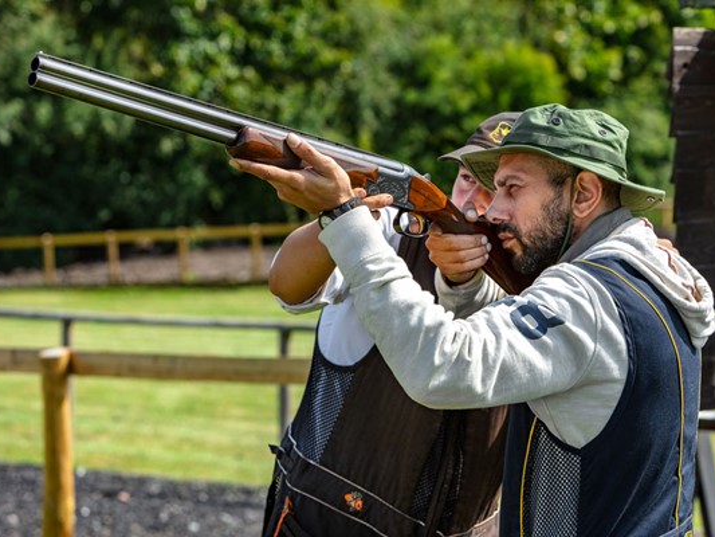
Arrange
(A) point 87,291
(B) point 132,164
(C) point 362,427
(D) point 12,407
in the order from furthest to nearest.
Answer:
(B) point 132,164 → (A) point 87,291 → (D) point 12,407 → (C) point 362,427

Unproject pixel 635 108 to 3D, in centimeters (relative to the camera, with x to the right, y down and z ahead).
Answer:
(595, -343, 5249)

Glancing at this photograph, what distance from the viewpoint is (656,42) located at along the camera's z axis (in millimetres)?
53195

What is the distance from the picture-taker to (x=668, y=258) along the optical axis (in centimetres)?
527

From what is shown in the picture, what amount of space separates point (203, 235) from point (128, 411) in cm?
2697

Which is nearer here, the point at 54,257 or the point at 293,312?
the point at 293,312

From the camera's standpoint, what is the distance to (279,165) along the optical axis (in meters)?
5.39

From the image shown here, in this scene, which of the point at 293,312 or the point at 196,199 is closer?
the point at 293,312

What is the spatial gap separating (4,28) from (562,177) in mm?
45752

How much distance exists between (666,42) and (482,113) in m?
6.76

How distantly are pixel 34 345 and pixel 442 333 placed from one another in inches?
1021

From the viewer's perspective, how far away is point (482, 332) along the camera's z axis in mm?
4826

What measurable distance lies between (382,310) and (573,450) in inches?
20.7

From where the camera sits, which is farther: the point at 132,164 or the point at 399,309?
the point at 132,164

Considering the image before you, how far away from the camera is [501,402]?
15.9ft

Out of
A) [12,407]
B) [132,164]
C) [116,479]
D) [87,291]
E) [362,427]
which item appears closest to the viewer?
[362,427]

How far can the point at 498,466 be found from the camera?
21.4 ft

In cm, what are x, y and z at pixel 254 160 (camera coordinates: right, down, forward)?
(-23, -24, 551)

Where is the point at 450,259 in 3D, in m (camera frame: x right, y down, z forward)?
(0.23, -0.02, 6.14)

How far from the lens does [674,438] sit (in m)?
5.11

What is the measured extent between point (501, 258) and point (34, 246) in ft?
149

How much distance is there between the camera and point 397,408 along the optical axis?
626 cm

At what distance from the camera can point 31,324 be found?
35.1m
